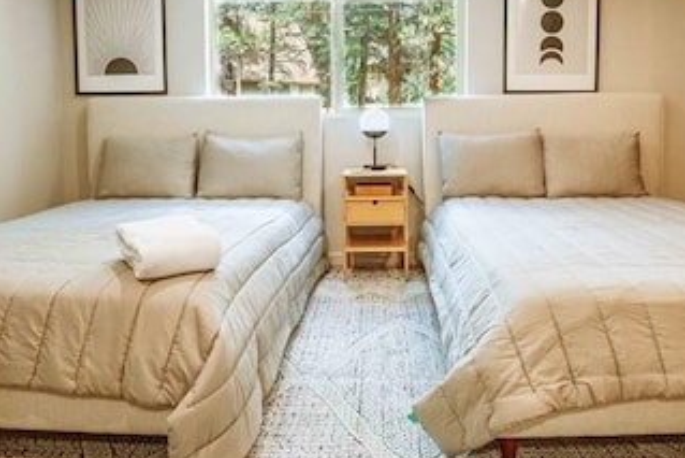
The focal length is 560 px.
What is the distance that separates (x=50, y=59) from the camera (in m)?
3.83

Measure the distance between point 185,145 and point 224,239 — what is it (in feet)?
4.80

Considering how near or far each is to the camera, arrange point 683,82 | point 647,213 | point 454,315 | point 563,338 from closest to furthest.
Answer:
point 563,338 < point 454,315 < point 647,213 < point 683,82

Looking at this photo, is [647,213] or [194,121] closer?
[647,213]

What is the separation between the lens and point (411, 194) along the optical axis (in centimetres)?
386

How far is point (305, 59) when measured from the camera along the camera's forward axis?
3892 mm

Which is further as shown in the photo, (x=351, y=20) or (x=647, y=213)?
(x=351, y=20)

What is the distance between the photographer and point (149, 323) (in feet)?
5.71

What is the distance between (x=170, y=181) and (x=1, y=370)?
6.17ft

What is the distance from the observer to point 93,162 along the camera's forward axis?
150 inches

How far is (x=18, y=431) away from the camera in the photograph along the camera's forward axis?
2.06 meters

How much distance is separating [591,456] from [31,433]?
1860 millimetres

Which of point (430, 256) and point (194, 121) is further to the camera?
point (194, 121)

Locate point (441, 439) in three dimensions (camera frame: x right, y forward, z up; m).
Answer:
(0.30, 1.76, -0.61)

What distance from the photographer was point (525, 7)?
3.63 metres

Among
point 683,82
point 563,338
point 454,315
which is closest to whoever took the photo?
point 563,338

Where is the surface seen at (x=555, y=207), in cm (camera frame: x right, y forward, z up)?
(117, 301, 13)

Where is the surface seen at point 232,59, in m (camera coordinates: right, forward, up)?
(-0.78, 3.94, 1.24)

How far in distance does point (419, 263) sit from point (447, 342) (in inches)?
63.4

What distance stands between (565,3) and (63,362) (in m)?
3.56

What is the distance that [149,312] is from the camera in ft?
5.73

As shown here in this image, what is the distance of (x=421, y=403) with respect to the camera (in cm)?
180

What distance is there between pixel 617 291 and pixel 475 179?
1776mm
